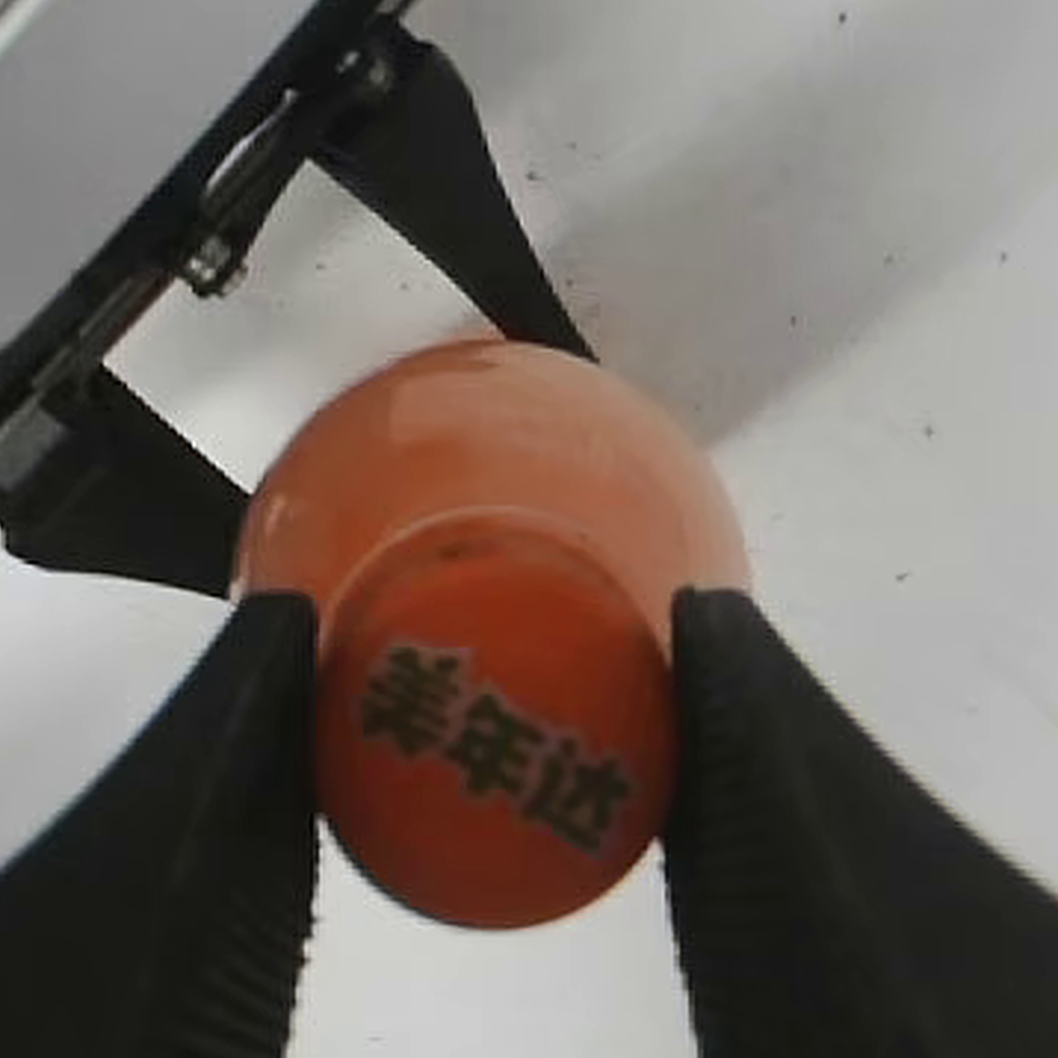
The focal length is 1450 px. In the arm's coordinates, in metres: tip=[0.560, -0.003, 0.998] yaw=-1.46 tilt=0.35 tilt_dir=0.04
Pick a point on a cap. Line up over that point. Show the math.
Cap: pixel (492, 752)
Where the gripper would land: (497, 708)
Offset right in the picture ~ 0.000 m
Offset up in the picture ~ -0.001 m
Picture right, in the arm's axes = (cos(yaw), sin(yaw)) = (cos(-1.46), sin(-1.46)) = (0.111, -0.994)
Picture up, in the arm's axes = (-sin(yaw), cos(yaw)) = (0.994, 0.111)
Move = offset right * picture right + offset up * picture up = 0.000 * (0.111, -0.994) + (-0.001) * (0.994, 0.111) = (-0.001, 0.000) m
New position = tip + move = (0.560, -0.003) + (-0.001, 0.000) = (0.559, -0.003) m
Distance to move = sqrt((-0.001)**2 + 0.000**2) = 0.001 m
Lined up before moving (within 0.02 m)? 0.001 < 0.02, so yes
